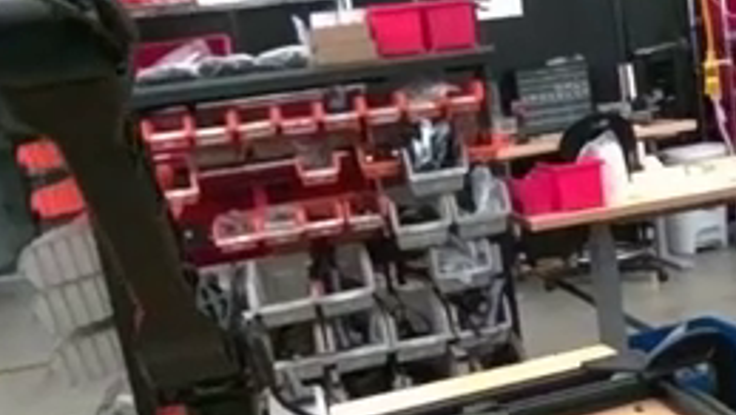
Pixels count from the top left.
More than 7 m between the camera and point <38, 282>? No
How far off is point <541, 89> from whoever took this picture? 4.80 m
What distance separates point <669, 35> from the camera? 4.93 m
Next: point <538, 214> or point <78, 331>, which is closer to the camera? Point <538, 214>
